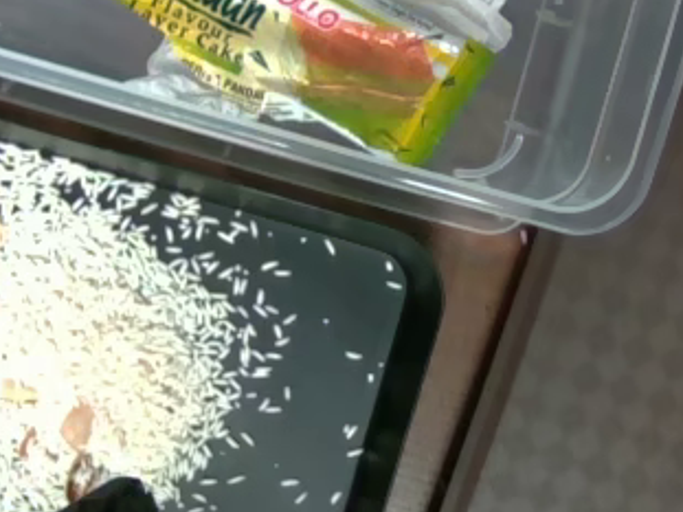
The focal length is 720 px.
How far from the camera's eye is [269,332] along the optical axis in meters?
0.290

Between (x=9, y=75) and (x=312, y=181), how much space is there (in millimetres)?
118

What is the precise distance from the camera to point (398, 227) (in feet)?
0.946

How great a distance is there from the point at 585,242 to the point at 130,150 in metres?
0.185

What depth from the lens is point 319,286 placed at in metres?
0.289

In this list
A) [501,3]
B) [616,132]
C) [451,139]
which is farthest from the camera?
[451,139]

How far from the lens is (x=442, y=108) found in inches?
10.19

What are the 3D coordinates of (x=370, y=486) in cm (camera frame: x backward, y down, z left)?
(-29.2, 9.4, -1.2)

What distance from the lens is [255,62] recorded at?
0.252 m

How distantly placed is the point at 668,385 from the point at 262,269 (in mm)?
177

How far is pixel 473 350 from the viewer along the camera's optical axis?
0.289 meters

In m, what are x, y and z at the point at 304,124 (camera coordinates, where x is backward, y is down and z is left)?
(-0.254, -0.046, 0.012)

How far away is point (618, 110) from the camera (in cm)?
19.7

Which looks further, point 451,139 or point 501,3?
point 451,139

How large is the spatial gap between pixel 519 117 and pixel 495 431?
12.9 cm

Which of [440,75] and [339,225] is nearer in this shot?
[440,75]

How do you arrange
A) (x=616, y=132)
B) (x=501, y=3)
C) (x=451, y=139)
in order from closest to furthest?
(x=616, y=132), (x=501, y=3), (x=451, y=139)

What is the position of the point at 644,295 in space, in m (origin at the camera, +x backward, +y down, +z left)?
(-0.288, 0.017, -0.128)

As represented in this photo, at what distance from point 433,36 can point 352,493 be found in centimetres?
18.2

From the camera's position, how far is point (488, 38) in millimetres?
258

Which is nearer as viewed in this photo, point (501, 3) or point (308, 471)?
point (501, 3)

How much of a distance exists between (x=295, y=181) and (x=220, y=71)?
0.055m

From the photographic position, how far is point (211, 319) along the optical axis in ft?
0.951
